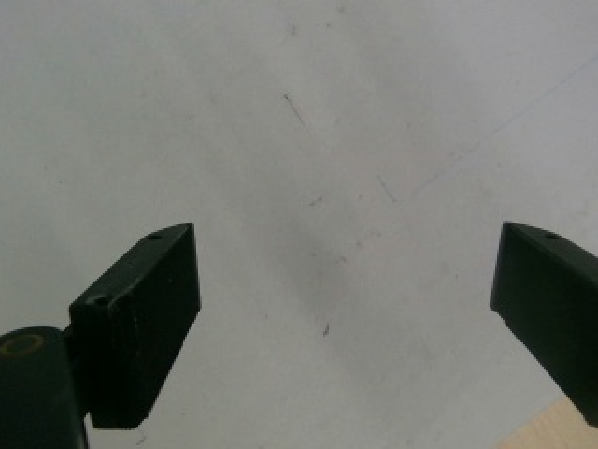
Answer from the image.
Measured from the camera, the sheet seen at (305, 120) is 16.8 centimetres away.
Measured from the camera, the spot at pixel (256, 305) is 17.4 centimetres away.
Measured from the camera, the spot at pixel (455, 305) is 17.9 centimetres away.
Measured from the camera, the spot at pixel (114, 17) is 15.9 centimetres away.
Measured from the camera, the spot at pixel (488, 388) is 18.3 centimetres away.
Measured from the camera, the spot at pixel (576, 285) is 7.5 centimetres away.
